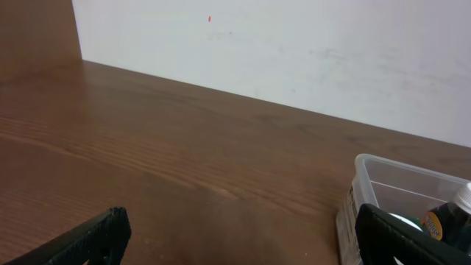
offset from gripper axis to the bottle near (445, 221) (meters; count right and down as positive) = +0.21, +0.11
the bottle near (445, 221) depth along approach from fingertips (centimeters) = 10
